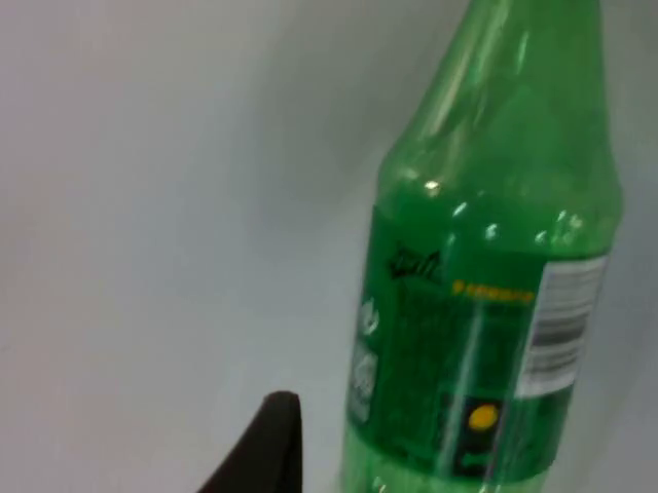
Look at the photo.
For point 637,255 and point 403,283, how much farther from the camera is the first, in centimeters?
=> 4.0 centimeters
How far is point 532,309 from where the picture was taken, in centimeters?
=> 14.2 centimeters
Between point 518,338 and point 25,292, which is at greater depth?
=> Point 25,292
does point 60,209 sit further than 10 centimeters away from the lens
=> Yes
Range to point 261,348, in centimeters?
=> 21.2 centimeters
